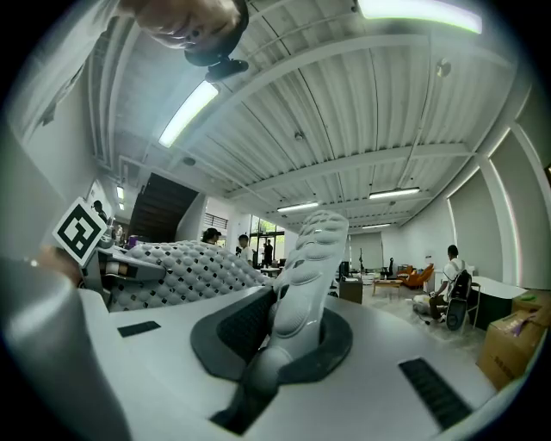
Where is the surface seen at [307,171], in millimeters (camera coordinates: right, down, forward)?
(573, -919, 2277)

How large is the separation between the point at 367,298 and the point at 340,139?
13.963 ft

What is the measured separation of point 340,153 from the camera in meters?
1.917

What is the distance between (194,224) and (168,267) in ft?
10.828

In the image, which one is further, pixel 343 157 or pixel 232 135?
pixel 343 157

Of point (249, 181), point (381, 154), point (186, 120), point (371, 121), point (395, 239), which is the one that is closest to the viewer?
point (186, 120)

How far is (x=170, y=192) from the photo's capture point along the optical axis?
2.609m

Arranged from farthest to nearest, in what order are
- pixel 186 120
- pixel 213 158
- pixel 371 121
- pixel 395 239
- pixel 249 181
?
pixel 395 239, pixel 249 181, pixel 213 158, pixel 371 121, pixel 186 120

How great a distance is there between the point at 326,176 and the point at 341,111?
1412 millimetres

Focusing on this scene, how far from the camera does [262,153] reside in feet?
6.731

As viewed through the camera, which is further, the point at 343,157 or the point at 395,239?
the point at 395,239

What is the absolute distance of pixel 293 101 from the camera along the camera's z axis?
117.1cm

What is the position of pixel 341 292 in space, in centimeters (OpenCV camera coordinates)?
(133.9, 146.4, 234.6)

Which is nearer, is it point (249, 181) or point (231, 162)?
point (231, 162)

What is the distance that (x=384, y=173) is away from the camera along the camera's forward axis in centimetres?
218.6

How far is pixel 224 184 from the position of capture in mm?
3032

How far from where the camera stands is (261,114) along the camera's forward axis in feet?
4.424

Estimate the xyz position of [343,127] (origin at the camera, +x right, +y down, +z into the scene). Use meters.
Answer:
(0.909, -1.280, 1.418)

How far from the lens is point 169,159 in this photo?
1978 mm

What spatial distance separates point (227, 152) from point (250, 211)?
2.312m

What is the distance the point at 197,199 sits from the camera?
10.312 feet

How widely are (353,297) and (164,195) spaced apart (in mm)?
4825

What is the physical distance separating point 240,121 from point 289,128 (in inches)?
26.25
